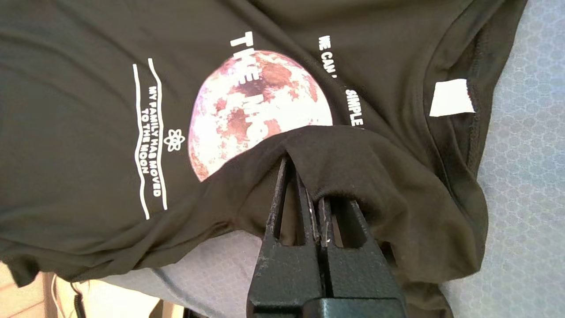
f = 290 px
(1) the depth at point (300, 26)? Report lengths in centimeters. Format: JSON
Solution: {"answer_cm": 23.4}
(2) how far away is point (512, 77) from point (29, 95)
Report lengths in centimeters. Format: JSON
Solution: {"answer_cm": 48.9}
(3) Report the depth value at point (29, 95). Report lengths in centimeters. Format: JSON
Solution: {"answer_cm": 34.0}
(4) Tell me which of point (512, 77) and point (16, 258) is more distant from the lens. Format: JSON
Solution: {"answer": "point (16, 258)"}
